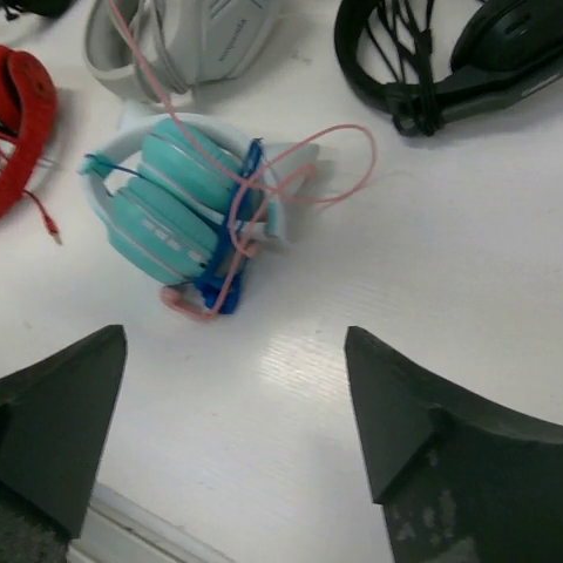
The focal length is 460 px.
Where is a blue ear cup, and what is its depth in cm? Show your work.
Position in the image: (161, 235)
Edges: (112, 199), (203, 268)
Size in the image = √((203 − 112)² + (268 − 199)²) = 114 px
Physical size ≈ 7.9 cm
Depth = focal length × physical size / size in the image = 460 × 7.9 / 114 = 31.9 cm
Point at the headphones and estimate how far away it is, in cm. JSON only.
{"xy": [195, 41], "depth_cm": 36.3}
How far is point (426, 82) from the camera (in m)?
0.306
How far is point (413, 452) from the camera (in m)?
0.086
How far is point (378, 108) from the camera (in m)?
0.347
